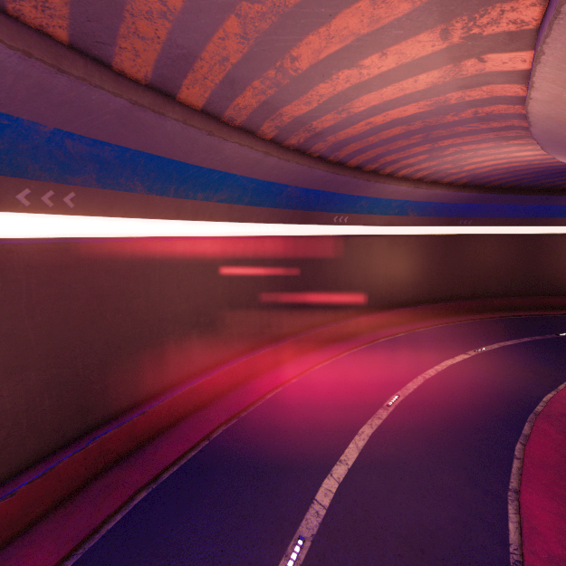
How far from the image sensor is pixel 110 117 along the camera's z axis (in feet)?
23.4

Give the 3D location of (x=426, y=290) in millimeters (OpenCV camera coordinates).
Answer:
(13384, 696, 27112)

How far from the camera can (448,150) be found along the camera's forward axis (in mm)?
14974

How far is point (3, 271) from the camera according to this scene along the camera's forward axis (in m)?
7.44

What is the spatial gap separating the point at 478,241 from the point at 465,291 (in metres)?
4.95

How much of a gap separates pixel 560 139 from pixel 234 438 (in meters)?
15.1

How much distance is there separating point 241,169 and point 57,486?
1217 cm

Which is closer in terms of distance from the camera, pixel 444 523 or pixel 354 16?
pixel 354 16

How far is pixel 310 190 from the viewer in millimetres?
16373

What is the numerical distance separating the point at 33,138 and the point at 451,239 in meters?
29.7

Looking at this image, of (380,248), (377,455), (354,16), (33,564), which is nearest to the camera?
(354,16)

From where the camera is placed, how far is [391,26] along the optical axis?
19.2ft

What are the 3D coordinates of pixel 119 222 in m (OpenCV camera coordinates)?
(-5.82, -2.15, 10.28)

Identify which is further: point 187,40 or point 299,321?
point 299,321

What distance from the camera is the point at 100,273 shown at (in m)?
9.66

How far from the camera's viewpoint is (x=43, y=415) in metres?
8.49

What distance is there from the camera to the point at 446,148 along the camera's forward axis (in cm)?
1449

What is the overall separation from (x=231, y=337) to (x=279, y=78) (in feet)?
37.8

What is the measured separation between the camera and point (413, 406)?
13458 mm

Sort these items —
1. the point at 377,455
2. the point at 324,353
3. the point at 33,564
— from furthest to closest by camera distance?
the point at 324,353 > the point at 377,455 > the point at 33,564

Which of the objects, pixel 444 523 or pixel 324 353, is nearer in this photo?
pixel 444 523

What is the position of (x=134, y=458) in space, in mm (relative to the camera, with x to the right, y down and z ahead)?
(-5235, 6202, 10217)

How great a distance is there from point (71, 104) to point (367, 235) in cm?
2028
